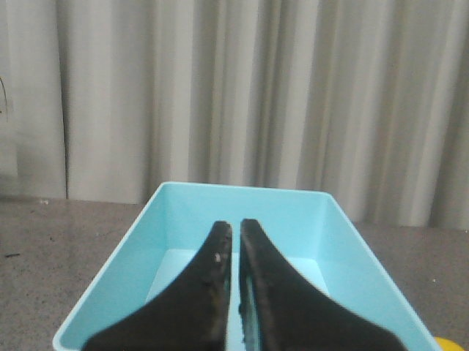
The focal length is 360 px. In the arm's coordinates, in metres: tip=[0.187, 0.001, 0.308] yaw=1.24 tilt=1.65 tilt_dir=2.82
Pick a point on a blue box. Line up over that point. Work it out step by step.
Blue box: pixel (305, 223)
Where the gripper would land: below the image
Error right in the image ≈ 0.126 m
Error up in the image ≈ 0.368 m
Image right, in the arm's axes = (cos(yaw), sin(yaw)) = (cos(1.24), sin(1.24)) = (0.325, 0.946)
Image up, in the arm's axes = (-sin(yaw), cos(yaw)) = (-0.946, 0.325)
Move = error right × image right + error up × image up = 0.126 × (0.325, 0.946) + 0.368 × (-0.946, 0.325) = (-0.307, 0.239) m
Goal = tip + move = (0.187, 0.001) + (-0.307, 0.239) = (-0.120, 0.240) m
Length of the move = √((-0.307)² + 0.239²) = 0.389 m
Lined up before the move (within 0.02 m)? 0.389 ≥ 0.02, so no
